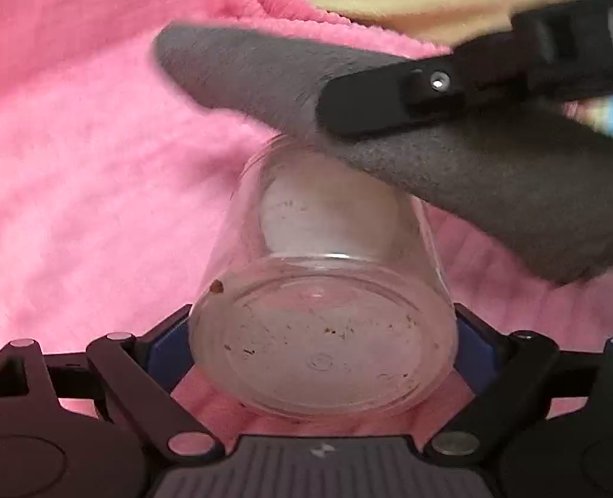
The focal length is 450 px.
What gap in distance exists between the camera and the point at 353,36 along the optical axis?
1.689ft

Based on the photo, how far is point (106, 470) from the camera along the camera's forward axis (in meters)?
0.06

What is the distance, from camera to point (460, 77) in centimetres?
12.4

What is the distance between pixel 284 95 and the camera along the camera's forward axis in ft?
0.52

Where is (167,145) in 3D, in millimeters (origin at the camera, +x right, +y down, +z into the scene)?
(-102, -74, 311)

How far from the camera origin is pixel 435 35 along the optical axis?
567 millimetres

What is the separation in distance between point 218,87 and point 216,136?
15.5cm

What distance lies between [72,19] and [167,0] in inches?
6.55

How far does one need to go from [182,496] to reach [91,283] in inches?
7.06

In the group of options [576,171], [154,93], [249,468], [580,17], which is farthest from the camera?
[154,93]

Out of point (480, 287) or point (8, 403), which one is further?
point (480, 287)

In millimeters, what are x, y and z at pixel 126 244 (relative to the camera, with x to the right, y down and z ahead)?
(-98, -1, 230)

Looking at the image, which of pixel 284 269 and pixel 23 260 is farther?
pixel 23 260

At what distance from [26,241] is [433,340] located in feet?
0.72

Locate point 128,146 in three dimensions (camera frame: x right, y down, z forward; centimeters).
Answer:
(-13.1, -7.3, 30.4)

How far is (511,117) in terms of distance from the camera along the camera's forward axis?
0.13 metres

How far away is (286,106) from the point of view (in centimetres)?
15.8

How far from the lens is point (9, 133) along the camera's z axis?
11.92 inches

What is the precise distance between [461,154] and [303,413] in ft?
0.31

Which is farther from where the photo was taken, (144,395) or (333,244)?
(333,244)

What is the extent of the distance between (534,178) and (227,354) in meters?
0.11

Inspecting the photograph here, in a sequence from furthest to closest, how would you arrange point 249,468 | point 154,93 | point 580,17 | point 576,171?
point 154,93
point 576,171
point 580,17
point 249,468

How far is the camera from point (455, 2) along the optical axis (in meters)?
0.52
